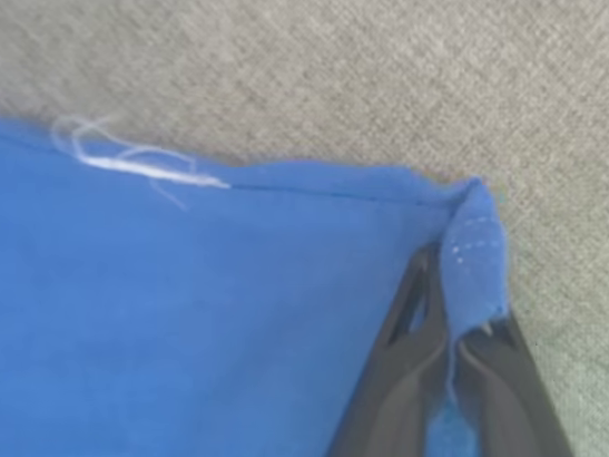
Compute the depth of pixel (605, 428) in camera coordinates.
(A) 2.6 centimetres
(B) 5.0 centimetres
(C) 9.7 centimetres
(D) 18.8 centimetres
C
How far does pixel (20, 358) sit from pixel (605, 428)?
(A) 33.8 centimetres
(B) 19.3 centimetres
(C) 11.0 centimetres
C
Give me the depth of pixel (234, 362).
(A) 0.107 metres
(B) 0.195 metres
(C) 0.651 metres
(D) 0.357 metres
A
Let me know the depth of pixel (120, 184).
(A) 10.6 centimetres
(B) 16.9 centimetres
A
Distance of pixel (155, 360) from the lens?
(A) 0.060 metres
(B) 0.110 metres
B
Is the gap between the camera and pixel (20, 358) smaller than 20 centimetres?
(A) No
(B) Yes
B
